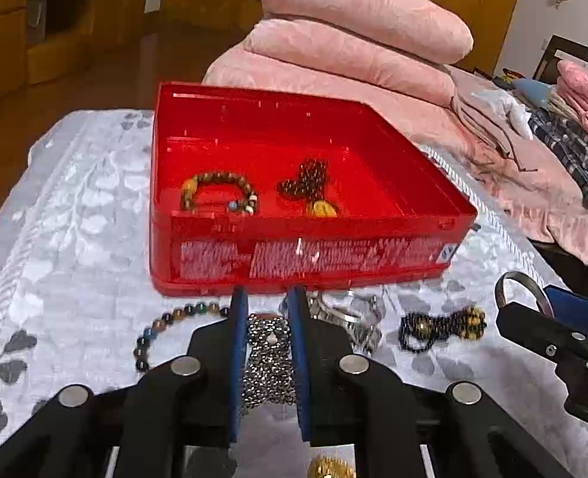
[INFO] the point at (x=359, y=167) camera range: 44 centimeters
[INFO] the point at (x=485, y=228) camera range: 40 centimeters
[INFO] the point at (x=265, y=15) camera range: 97 centimeters
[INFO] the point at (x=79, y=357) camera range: 18 centimeters
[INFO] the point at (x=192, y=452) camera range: 16 centimeters
